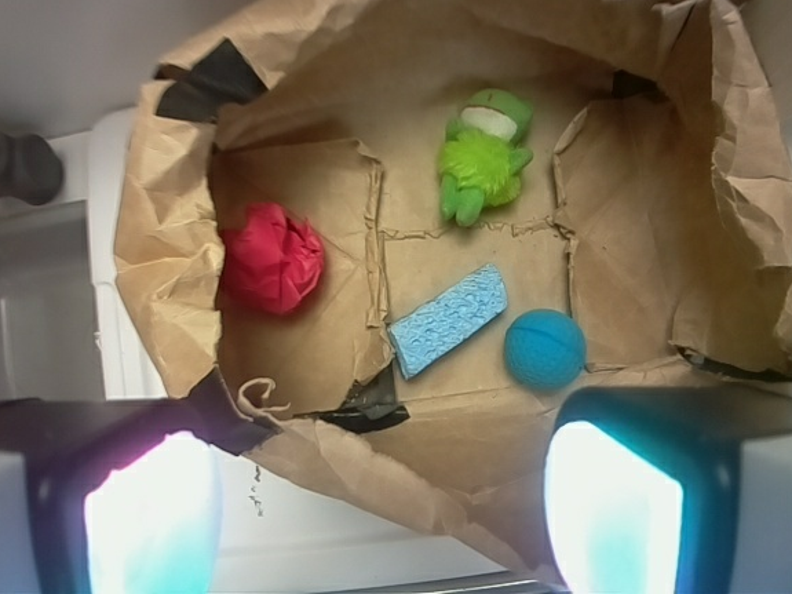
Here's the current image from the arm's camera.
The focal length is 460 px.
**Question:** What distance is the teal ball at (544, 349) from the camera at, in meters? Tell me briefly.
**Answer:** Measured from the camera, the teal ball at (544, 349) is 0.220 meters away.

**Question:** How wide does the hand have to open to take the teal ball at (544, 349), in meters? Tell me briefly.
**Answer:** To fit around the teal ball at (544, 349), the fingers should spread 0.038 meters.

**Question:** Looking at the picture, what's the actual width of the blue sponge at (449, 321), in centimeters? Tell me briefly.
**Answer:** For the blue sponge at (449, 321), the width is 2.7 centimeters.

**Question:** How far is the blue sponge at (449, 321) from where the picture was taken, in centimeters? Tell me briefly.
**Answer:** Relative to the camera, the blue sponge at (449, 321) sits at a depth of 23.5 centimeters.

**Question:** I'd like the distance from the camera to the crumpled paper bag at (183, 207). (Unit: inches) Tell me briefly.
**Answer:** Looking through the camera, the crumpled paper bag at (183, 207) is about 6.4 inches away.

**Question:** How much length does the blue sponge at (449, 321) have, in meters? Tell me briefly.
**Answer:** The span of the blue sponge at (449, 321) along its longest direction is 0.067 meters.

